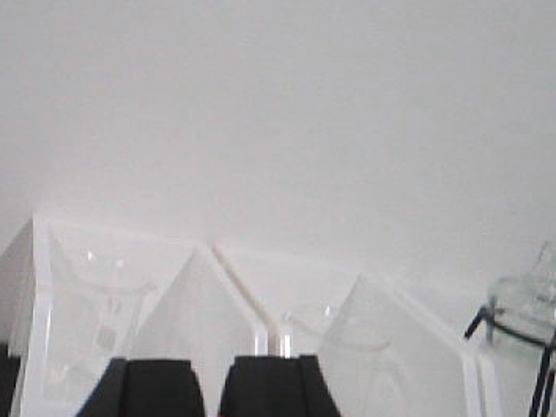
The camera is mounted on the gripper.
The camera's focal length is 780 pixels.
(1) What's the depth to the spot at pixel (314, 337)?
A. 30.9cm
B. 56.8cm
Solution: B
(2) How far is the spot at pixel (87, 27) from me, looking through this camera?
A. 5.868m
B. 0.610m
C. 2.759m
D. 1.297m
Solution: B
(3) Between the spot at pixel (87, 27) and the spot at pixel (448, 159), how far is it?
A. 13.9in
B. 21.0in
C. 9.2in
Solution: A
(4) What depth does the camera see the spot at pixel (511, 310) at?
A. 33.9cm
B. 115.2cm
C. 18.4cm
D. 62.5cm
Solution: D
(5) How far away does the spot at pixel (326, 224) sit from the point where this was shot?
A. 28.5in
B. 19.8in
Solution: A
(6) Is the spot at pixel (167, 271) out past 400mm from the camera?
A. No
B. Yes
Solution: B
